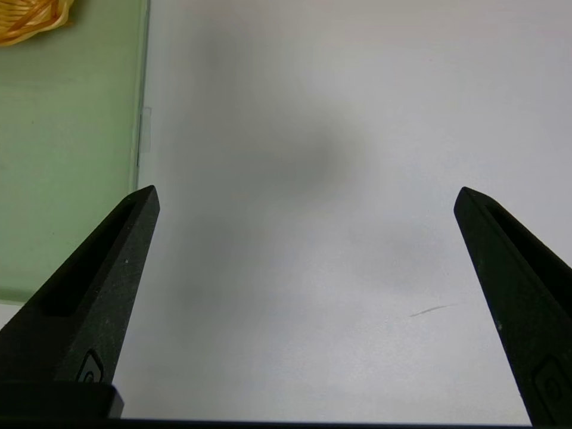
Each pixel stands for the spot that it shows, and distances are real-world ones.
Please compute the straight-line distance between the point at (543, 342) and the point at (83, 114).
28 cm

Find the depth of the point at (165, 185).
26 cm

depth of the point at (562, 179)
25 cm

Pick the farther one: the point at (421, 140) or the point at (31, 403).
the point at (421, 140)

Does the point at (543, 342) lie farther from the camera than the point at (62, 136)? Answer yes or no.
no

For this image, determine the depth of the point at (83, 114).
26 cm

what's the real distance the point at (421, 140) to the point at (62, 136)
24 cm

